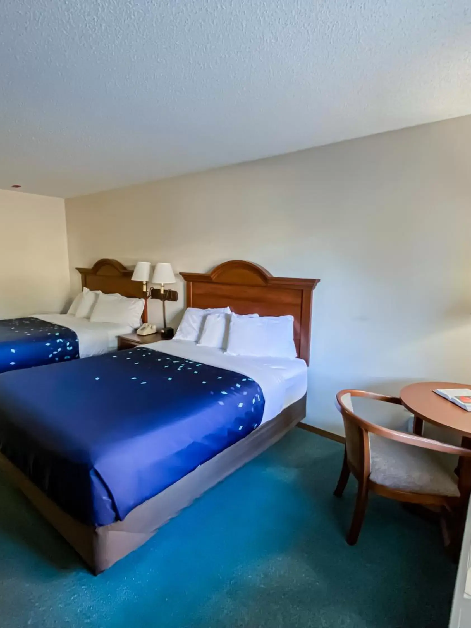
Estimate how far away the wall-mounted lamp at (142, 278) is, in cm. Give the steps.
Edges: (145, 261), (142, 298)
Actual size ~ 39.0 cm
Size in the image = sqrt((145 - 142)**2 + (298 - 261)**2) = 37 px
Focal length ~ 360 px
Depth = focal length * actual size / size in the image = 360 * 39.0 / 37 = 379.5 cm
